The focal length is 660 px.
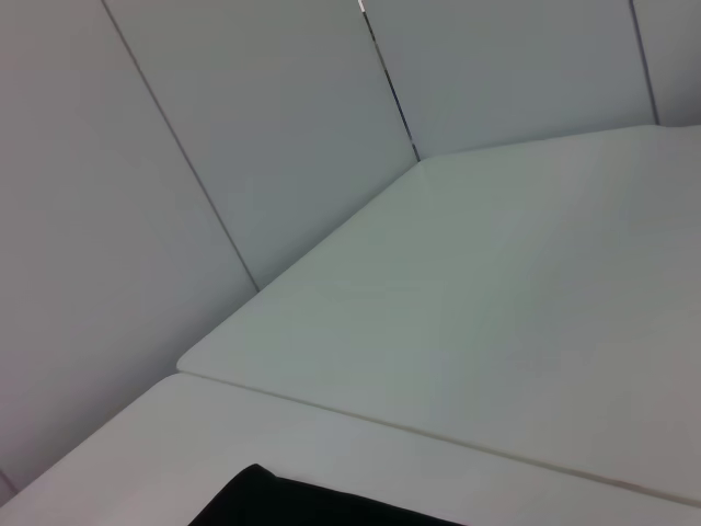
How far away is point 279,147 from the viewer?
3.249 feet

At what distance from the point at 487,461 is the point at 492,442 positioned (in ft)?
0.06

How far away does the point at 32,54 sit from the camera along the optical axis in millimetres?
765

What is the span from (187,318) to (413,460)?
49.6 cm

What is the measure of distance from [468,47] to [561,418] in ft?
2.21

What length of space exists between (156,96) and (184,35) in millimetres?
92

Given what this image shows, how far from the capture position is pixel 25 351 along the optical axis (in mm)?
789

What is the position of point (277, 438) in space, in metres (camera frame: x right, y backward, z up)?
(-0.074, -0.618, -0.161)

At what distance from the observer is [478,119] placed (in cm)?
106.2

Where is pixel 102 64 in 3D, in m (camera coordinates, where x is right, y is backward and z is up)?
(-0.310, -0.816, 0.245)

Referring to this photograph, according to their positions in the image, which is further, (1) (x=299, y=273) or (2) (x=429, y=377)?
(1) (x=299, y=273)

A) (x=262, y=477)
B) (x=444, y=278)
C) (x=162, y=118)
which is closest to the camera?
(x=262, y=477)

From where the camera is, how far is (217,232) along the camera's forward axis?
937mm

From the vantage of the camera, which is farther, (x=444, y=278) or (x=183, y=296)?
(x=183, y=296)

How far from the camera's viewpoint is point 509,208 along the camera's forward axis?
84.9 cm

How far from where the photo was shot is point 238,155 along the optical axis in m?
0.95

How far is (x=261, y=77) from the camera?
3.147 feet
